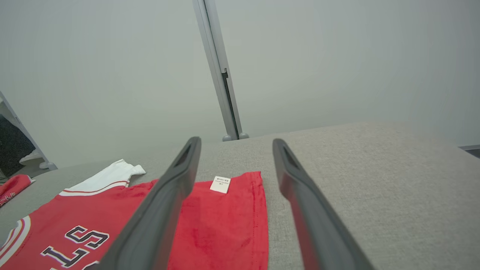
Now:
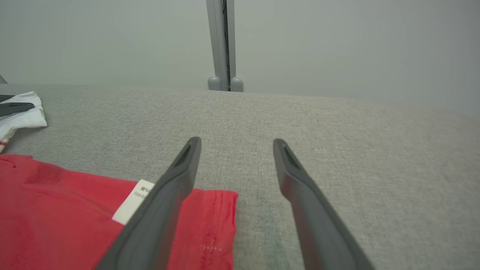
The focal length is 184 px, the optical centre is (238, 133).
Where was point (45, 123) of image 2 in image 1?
[144, 172]
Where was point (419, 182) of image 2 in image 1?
[349, 154]
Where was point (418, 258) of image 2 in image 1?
[347, 180]
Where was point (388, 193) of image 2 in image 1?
[332, 161]
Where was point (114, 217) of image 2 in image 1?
[209, 188]
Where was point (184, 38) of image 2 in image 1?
[203, 114]
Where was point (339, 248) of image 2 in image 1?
on the gripper
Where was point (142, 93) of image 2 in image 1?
hidden
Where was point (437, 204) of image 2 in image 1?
[358, 160]
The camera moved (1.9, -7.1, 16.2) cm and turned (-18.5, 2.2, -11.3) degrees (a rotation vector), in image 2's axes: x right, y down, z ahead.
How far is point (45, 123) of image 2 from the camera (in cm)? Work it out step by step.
Match in image 1: (144, 172)
Lens distortion: too large to triangulate
Depth ≈ 20.7 cm
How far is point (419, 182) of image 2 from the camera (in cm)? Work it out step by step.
Match in image 1: (349, 154)
Lens distortion: too large to triangulate
Depth ≈ 14.9 cm
